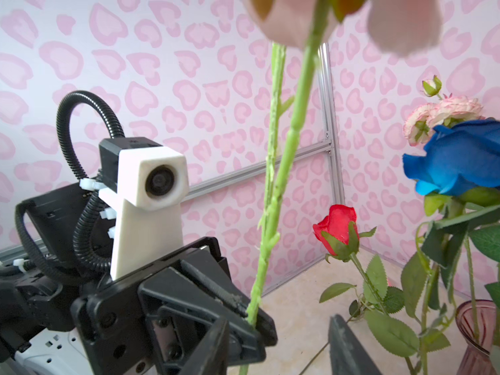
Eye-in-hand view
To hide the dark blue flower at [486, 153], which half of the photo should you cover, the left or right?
right
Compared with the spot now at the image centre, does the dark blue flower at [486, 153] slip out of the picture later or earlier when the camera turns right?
later
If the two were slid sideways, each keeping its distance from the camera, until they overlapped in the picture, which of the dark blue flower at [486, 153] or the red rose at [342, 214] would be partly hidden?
the red rose
